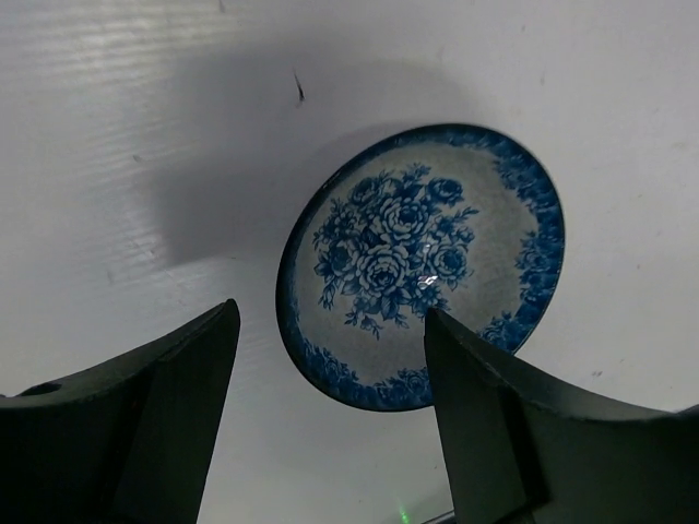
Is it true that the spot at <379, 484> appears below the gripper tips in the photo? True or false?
True.

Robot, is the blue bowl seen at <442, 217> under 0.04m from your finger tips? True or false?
False.

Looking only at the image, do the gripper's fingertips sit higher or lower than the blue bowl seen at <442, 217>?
Lower.

